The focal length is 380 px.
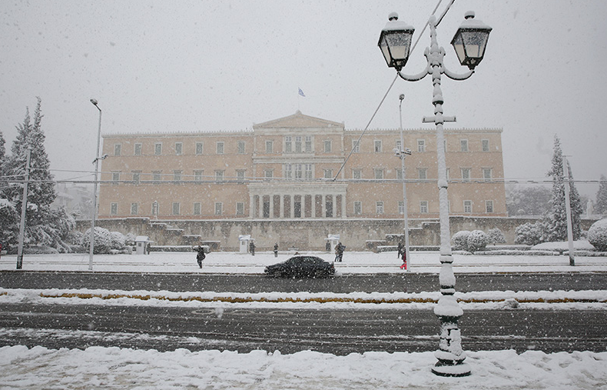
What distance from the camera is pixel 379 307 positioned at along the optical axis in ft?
38.5

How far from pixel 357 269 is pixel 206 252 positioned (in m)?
21.1

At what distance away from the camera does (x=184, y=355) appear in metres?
6.66

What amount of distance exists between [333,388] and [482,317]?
22.0 feet

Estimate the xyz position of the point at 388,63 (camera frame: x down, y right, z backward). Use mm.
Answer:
(-2289, 1479, -6611)

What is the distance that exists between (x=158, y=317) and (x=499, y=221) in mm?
43317

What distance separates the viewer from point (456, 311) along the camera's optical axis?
575 cm

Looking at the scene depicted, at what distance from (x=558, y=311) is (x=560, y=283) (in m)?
7.79

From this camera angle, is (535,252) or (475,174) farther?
(475,174)

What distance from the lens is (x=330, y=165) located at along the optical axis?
5284 centimetres

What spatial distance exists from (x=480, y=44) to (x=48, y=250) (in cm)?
4563

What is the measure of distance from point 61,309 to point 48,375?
22.9 feet

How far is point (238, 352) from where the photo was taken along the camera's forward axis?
703 centimetres

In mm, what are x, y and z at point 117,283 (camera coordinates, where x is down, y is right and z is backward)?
(4134, -8719, -17984)

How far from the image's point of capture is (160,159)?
5577 centimetres

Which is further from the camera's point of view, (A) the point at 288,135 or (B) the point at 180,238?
(A) the point at 288,135

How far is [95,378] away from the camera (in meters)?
5.58

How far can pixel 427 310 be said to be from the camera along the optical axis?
11.4 meters

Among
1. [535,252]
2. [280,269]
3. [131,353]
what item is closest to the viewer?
[131,353]

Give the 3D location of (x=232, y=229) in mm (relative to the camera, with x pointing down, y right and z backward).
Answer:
(4048, -8324, -44841)

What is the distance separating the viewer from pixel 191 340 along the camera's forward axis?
313 inches

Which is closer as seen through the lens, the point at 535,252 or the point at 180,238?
the point at 535,252

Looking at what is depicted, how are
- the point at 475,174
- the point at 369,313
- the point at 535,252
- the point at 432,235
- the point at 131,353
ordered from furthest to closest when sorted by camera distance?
the point at 475,174, the point at 432,235, the point at 535,252, the point at 369,313, the point at 131,353
